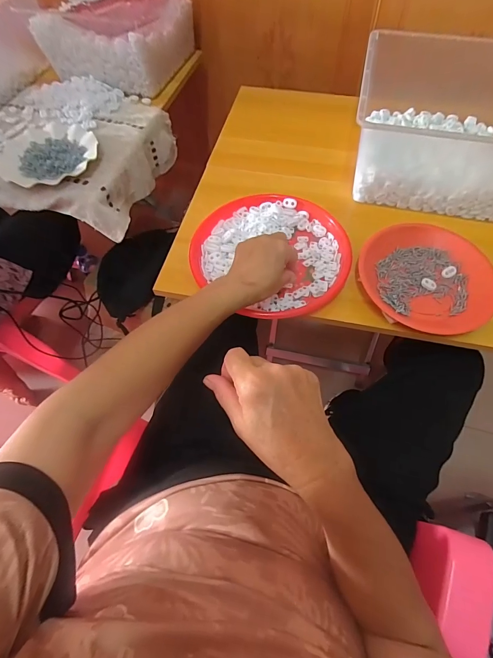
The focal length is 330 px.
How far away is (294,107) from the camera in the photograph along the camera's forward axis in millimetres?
723

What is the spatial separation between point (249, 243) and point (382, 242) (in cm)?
21.8

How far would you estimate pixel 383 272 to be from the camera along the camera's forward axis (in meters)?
0.49

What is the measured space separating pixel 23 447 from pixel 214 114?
1.04 metres

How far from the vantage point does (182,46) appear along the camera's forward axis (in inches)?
30.27

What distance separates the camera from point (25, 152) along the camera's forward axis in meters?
0.65

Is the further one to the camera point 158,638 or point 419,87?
point 419,87

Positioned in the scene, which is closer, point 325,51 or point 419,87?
point 419,87

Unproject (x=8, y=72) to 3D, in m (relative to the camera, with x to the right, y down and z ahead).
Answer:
(-0.485, -0.523, 0.719)

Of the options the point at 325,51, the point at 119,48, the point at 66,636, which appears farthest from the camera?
the point at 325,51

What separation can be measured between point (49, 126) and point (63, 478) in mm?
726

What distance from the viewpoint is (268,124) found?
2.384 ft

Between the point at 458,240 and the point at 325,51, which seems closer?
the point at 458,240

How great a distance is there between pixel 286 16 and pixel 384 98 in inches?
11.15

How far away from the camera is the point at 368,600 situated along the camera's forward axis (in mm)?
266

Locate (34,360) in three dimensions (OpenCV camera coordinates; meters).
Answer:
(-0.482, 0.074, 0.773)

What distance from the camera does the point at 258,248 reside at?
42.2 centimetres

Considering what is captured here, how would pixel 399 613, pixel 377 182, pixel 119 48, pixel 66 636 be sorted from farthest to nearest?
1. pixel 119 48
2. pixel 377 182
3. pixel 399 613
4. pixel 66 636

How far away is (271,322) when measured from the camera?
2.886 feet

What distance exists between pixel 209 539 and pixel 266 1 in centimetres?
102.5

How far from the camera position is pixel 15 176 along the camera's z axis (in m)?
0.61

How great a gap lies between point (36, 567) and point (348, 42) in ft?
3.44

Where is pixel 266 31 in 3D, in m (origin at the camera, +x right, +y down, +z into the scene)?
(0.050, -0.690, 0.795)
